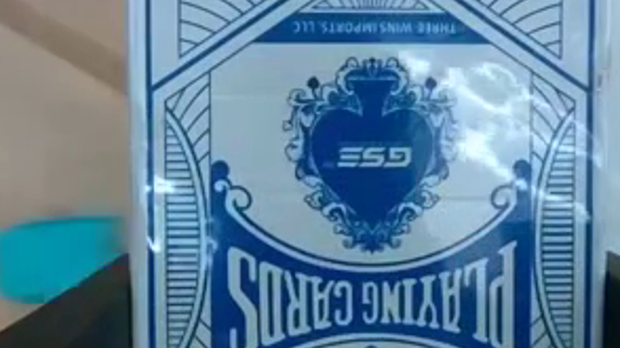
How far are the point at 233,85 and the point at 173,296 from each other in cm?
2.9

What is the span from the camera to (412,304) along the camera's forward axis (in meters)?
0.093

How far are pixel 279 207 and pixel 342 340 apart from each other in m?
0.020

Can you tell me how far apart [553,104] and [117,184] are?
17.1 centimetres

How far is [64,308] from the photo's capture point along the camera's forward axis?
84 millimetres

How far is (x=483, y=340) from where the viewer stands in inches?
3.65

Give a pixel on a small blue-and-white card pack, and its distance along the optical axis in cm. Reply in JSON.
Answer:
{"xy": [365, 199], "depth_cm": 9.2}

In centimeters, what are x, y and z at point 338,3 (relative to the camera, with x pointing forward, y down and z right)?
(9.1, -2.3, 0.4)

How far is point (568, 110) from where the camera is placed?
9.2 centimetres

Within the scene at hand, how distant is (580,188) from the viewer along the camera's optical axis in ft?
0.304

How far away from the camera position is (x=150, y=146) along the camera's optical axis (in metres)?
0.091

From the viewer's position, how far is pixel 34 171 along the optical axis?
23.1cm

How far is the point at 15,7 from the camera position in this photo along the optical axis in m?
0.229

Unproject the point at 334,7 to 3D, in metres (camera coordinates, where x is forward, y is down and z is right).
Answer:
(0.091, -0.022, 0.003)

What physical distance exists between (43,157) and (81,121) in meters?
0.018
